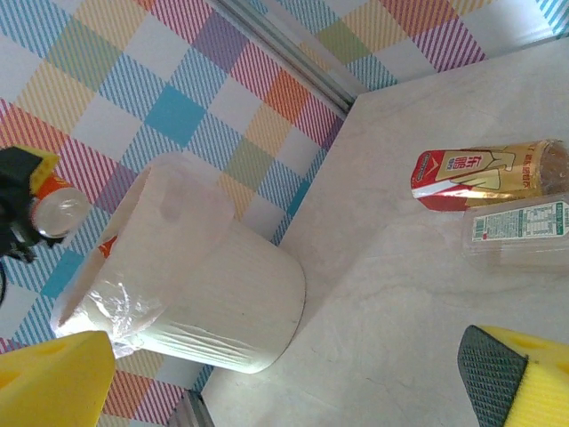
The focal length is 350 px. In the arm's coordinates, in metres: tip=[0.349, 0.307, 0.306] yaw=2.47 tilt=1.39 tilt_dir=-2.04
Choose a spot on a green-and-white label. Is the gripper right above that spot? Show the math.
Green-and-white label: pixel (546, 220)
Spot straight below the gripper: below the image
Gap right in the image ≈ 0.066 m
Gap up in the image ≈ 0.163 m
Image right, in the arm's axes = (cos(yaw), sin(yaw)) = (cos(2.47), sin(2.47)) = (-0.783, 0.622)
Image up, in the arm's axes = (-sin(yaw), cos(yaw)) = (-0.622, -0.783)
Move = gap right × image right + gap up × image up = 0.066 × (-0.783, 0.622) + 0.163 × (-0.622, -0.783) = (-0.153, -0.087) m
New position = tip + move = (0.349, 0.307) + (-0.153, -0.087) = (0.196, 0.220) m
Distance to move = √((-0.153)² + (-0.087)²) = 0.176 m
Lined up (within 0.02 m)? 0.176 ≥ 0.02, so no
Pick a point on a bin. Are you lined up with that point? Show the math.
Bin: pixel (188, 285)
Spot straight below the gripper: below the image
Gap right in the image ≈ -0.288 m
Gap up in the image ≈ 0.230 m
Image right, in the arm's axes = (cos(yaw), sin(yaw)) = (cos(2.47), sin(2.47)) = (-0.783, 0.622)
Image up, in the arm's axes = (-sin(yaw), cos(yaw)) = (-0.622, -0.783)
Move = gap right × image right + gap up × image up = -0.288 × (-0.783, 0.622) + 0.230 × (-0.622, -0.783) = (0.082, -0.359) m
New position = tip + move = (0.349, 0.307) + (0.082, -0.359) = (0.431, -0.052) m
Distance to move = √(0.082² + (-0.359)²) = 0.368 m
Lined up (within 0.02 m)? 0.368 ≥ 0.02, so no
